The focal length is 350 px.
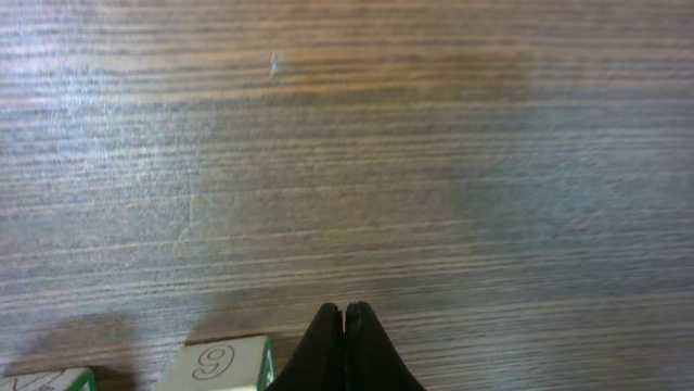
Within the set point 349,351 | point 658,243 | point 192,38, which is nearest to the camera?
point 349,351

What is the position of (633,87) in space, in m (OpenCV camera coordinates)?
(0.105, -0.040, 0.128)

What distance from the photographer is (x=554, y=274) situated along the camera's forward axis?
13.3 centimetres

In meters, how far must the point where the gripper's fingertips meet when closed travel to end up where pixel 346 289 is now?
0.03

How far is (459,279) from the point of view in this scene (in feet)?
0.42

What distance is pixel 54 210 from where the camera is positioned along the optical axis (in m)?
0.11

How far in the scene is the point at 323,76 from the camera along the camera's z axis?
0.12 metres

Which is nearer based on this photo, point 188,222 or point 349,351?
point 349,351

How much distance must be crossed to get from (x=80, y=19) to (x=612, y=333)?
22.0 centimetres

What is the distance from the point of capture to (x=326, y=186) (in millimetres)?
121

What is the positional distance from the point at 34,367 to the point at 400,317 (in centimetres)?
12.7

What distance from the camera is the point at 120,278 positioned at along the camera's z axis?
0.386 ft

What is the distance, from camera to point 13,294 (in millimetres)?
115

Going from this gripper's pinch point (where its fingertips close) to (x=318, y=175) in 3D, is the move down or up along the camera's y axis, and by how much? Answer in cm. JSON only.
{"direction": "up", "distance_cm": 4.1}

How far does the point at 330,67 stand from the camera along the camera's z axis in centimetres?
11.7

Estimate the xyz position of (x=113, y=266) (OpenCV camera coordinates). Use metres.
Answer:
(-0.079, 0.024, 0.117)

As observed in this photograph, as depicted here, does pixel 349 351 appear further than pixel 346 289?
No

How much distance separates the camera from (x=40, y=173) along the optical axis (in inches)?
4.39

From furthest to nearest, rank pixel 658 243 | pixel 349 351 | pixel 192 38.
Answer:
pixel 658 243 → pixel 192 38 → pixel 349 351

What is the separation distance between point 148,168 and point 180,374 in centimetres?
6.6

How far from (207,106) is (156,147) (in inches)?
0.83

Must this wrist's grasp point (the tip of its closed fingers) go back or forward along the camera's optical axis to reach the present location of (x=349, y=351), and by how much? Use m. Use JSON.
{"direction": "back", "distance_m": 0.020}

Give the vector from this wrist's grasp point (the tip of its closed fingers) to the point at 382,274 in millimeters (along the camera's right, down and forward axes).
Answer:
(13, -6, 31)

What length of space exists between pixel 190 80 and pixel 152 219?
4.7 cm

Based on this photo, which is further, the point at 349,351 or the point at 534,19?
the point at 534,19

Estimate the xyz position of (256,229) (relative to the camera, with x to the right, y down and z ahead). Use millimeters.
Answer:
(-32, 11, 120)

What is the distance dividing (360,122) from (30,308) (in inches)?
4.98
